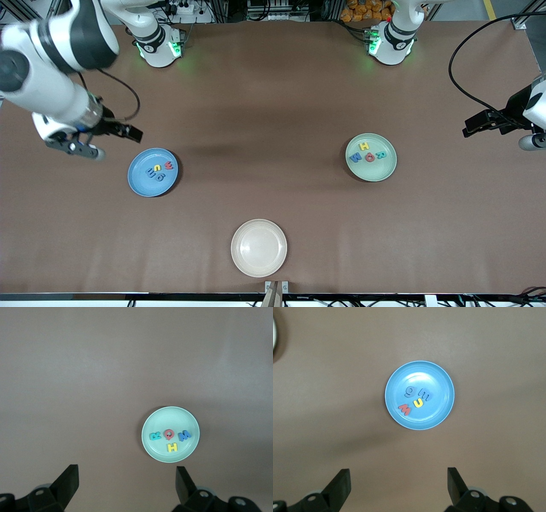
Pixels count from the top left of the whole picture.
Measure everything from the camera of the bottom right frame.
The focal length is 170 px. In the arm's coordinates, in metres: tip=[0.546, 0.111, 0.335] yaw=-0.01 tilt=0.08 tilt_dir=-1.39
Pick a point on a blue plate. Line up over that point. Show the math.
Blue plate: at (422, 376)
Spot straight below the gripper: (403, 408)
Offset right in the image ≈ 0.056 m
Offset up in the image ≈ 0.095 m
Image right, in the arm's axes = (cos(yaw), sin(yaw)) = (cos(-0.01), sin(-0.01)) = (1.000, -0.010)
Image up, in the arm's axes = (-sin(yaw), cos(yaw)) = (0.010, 1.000)
Move = offset right · image right + offset up · image up = 0.056 · (1.000, -0.010) + 0.095 · (0.010, 1.000) = (0.057, 0.094) m
New position = tip + move = (0.546, 0.111) + (0.057, 0.094) = (0.603, 0.205) m
Length of the move = √(0.057² + 0.094²) = 0.110 m
Lined up already (within 0.02 m)? 0.110 ≥ 0.02, so no
